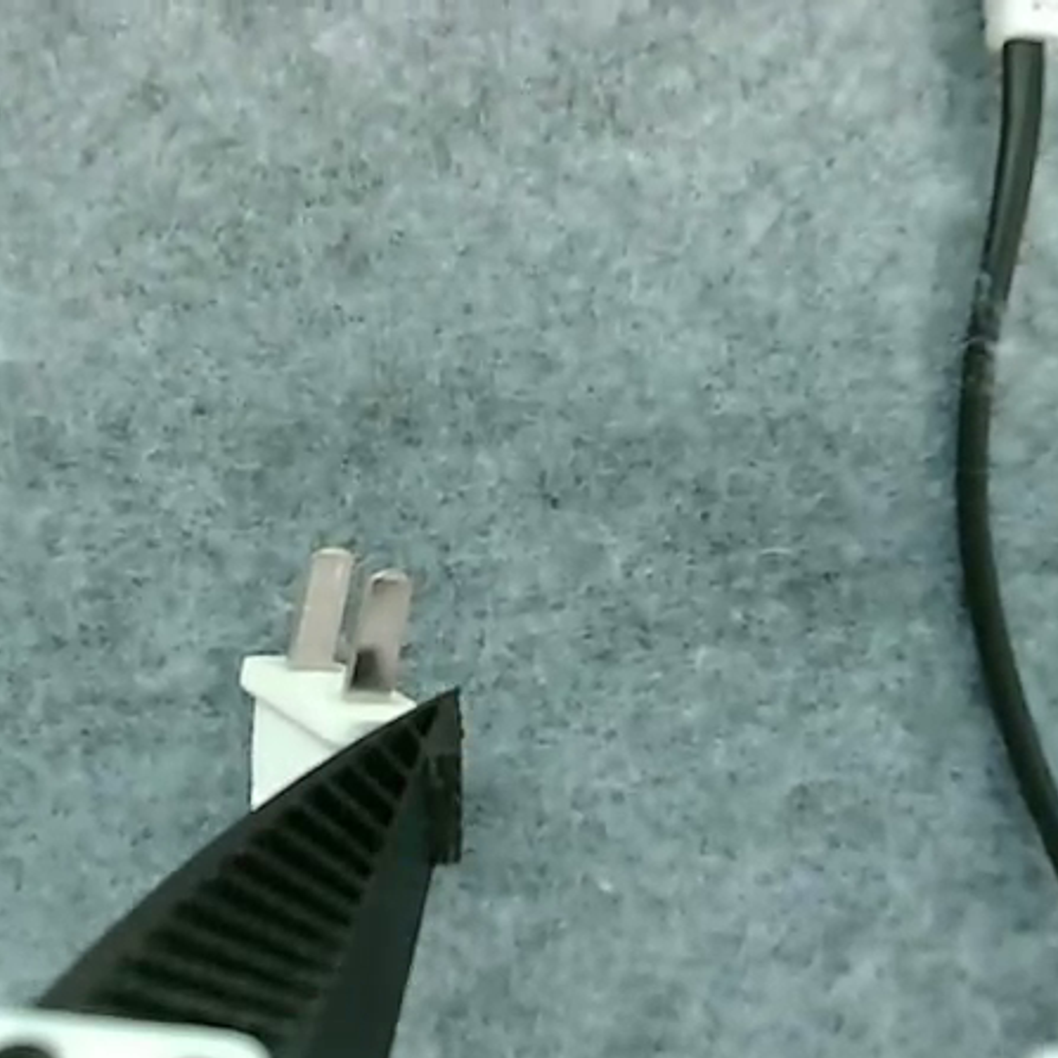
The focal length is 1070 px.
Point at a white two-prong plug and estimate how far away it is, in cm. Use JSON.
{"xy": [325, 692], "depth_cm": 12.4}
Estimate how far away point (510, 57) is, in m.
0.137
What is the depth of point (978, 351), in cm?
12.6
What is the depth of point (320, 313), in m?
0.138
